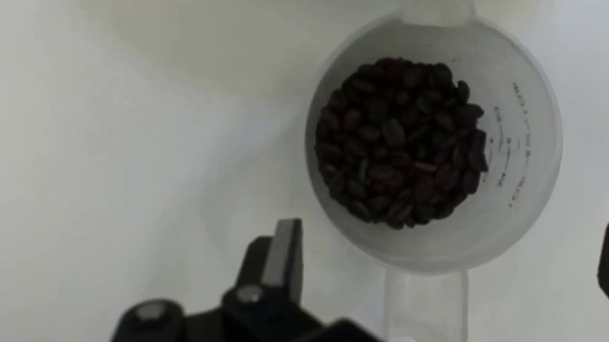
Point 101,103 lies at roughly 27 cm from the camera.
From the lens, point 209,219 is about 27 cm away.
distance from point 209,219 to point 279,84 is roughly 7 cm
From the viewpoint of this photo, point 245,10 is 26 cm away.
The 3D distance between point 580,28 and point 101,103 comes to 23 cm.
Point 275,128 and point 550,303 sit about 16 cm from each other.
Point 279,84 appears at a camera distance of 26 cm.
